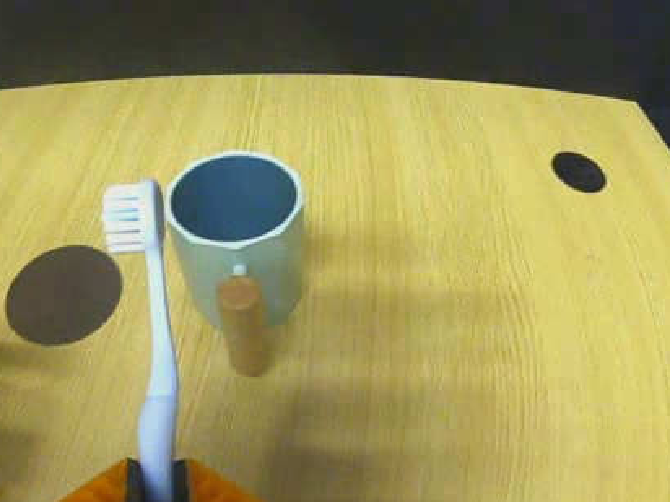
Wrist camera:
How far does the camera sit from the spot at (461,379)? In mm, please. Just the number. 308
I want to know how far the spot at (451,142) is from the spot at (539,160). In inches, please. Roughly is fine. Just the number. 3
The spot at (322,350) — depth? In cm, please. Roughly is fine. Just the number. 32
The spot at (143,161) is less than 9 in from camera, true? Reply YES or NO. NO
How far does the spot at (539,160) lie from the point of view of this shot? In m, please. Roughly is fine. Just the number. 0.44
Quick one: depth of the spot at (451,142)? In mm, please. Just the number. 445
